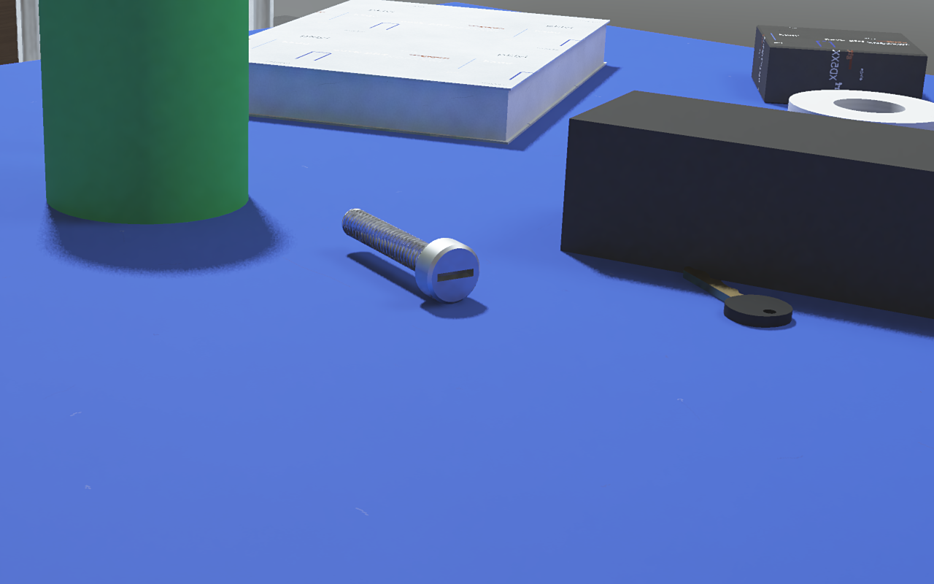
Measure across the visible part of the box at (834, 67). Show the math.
True size ~ 9.2 cm
Edges: (752, 63), (925, 73)
Size in pixels = sqrt((925 - 752)**2 + (73 - 63)**2) = 173 px
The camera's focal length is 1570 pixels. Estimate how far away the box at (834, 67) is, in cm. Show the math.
Distance = focal length * true size / size in pixels = 1570 * 9.2 / 173 = 83.5 cm
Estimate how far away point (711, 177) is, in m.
0.51
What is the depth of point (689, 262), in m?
0.52
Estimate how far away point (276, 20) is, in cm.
685.1
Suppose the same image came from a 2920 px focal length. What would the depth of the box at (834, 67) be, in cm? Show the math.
Distance = focal length * true size / size in pixels = 2920 * 9.2 / 173 = 155.3 cm
